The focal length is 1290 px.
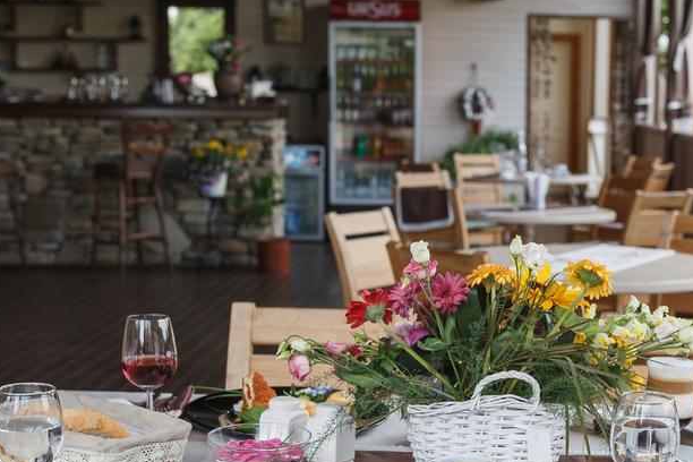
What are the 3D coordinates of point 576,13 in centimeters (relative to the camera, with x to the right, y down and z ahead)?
(246, -232, 1381)

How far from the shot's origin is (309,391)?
220 cm

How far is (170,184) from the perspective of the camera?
34.9ft

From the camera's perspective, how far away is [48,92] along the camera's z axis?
45.7ft

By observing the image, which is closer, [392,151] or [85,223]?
[85,223]

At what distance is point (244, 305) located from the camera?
292 centimetres

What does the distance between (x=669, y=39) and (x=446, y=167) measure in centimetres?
352

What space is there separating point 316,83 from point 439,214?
6.10 meters

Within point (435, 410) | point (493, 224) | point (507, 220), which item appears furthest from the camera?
point (493, 224)

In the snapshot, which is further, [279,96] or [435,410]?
[279,96]

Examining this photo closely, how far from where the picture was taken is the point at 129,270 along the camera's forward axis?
10480 mm

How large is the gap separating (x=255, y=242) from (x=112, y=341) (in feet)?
10.9

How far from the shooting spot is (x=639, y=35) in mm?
13026

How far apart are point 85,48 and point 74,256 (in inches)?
153

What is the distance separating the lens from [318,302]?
345 inches

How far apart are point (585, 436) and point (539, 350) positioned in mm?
155

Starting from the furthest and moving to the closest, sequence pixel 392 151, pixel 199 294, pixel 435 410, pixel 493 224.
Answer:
pixel 392 151
pixel 199 294
pixel 493 224
pixel 435 410

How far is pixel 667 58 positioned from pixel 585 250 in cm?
618

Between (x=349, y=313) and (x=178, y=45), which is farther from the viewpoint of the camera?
(x=178, y=45)

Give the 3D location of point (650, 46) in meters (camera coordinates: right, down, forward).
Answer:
(2.90, -1.76, 12.29)

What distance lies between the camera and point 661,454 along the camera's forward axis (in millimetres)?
1700

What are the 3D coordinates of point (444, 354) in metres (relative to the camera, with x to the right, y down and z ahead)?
(0.15, 0.19, 2.02)

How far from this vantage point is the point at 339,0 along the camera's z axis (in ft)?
43.5
